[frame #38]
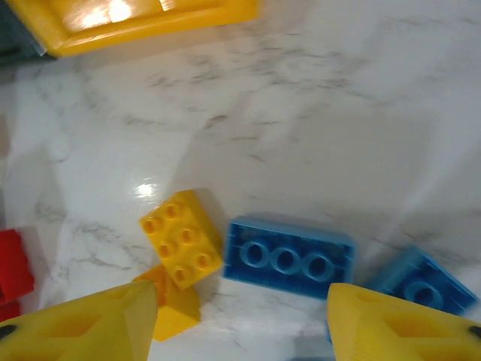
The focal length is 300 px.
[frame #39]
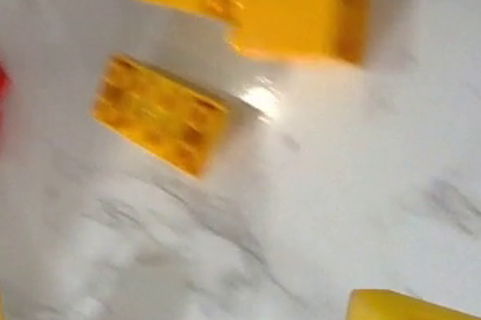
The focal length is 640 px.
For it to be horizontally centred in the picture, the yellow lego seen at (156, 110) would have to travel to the right.
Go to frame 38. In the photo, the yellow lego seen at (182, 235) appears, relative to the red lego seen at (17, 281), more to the right.
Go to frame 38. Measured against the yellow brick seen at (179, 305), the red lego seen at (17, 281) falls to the left in the image.
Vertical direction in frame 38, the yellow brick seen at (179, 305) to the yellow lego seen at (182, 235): up.
